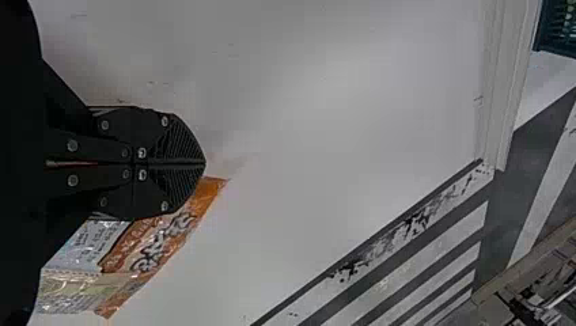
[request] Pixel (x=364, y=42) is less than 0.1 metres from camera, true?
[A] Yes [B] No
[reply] [B] No
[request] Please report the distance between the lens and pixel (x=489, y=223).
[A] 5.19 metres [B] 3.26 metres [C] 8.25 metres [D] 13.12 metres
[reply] [B] 3.26 metres
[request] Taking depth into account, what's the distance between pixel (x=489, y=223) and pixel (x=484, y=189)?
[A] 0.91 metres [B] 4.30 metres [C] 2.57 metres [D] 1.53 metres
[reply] [A] 0.91 metres
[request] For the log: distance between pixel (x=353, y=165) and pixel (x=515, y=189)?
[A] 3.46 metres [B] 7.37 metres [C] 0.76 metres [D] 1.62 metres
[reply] [A] 3.46 metres
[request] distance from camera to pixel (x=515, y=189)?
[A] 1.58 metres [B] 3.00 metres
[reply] [B] 3.00 metres
